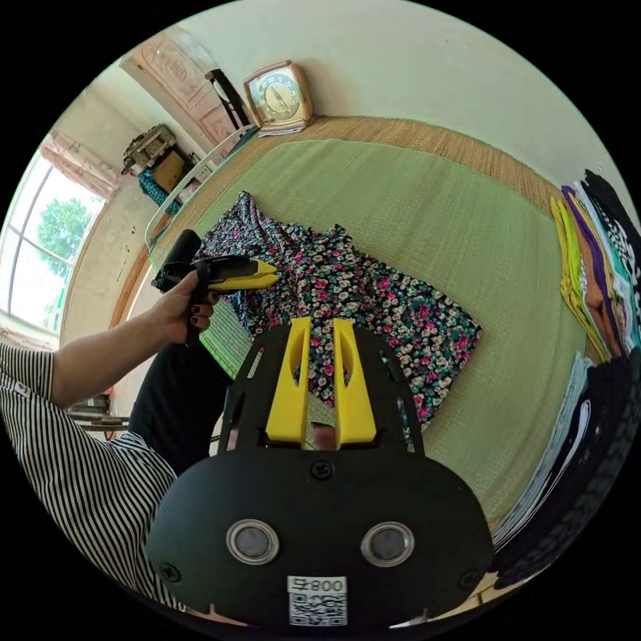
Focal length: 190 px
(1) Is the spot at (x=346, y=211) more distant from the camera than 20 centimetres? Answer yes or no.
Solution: Yes
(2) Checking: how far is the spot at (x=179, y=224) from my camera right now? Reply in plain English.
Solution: Close to 51.7 centimetres.
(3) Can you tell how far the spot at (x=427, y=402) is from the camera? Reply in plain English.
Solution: I'd say 19.2 centimetres.
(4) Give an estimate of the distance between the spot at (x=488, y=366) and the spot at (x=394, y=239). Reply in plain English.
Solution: They're about 23.4 centimetres apart.
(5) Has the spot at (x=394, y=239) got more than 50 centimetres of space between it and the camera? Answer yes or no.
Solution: No
